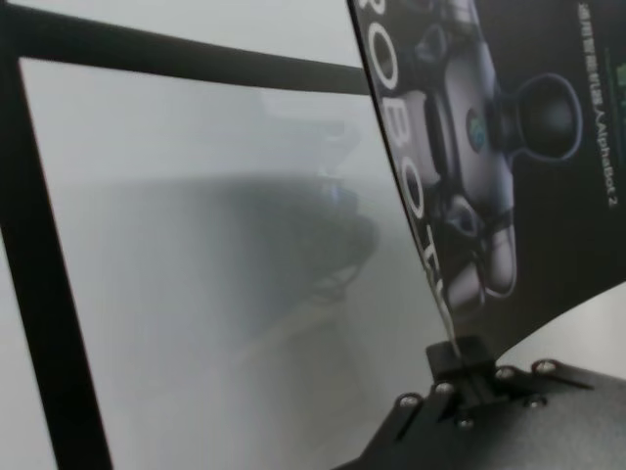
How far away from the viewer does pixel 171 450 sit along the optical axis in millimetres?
253

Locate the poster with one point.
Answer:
(529, 146)

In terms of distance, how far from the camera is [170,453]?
0.252m

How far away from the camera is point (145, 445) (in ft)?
0.801
